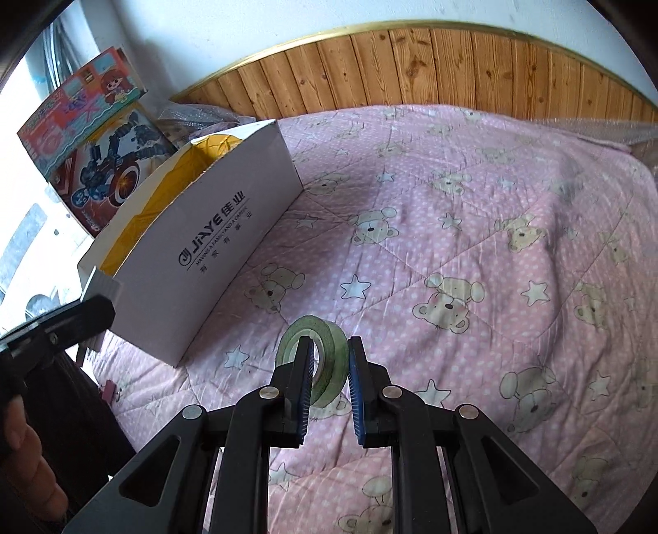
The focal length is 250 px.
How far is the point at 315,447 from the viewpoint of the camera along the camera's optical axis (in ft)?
0.534

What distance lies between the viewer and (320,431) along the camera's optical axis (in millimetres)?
171

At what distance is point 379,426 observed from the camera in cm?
6.7

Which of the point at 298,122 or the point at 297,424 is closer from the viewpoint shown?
the point at 297,424

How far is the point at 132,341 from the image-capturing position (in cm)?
18.5

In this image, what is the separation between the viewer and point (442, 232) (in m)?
0.250

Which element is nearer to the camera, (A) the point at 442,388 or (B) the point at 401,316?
(A) the point at 442,388

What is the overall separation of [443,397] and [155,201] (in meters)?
0.490

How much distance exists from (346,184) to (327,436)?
31.2cm

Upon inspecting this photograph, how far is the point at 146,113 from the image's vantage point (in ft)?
1.966

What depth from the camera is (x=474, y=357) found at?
0.171 meters

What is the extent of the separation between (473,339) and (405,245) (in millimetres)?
121

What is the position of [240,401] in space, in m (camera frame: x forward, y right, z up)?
(0.072, -0.029, -0.040)

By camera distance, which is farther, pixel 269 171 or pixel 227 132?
pixel 227 132

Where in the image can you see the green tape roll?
(319, 349)

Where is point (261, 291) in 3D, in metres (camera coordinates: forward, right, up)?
(0.270, -0.074, -0.014)

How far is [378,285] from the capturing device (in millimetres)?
236

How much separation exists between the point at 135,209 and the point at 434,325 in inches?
18.18
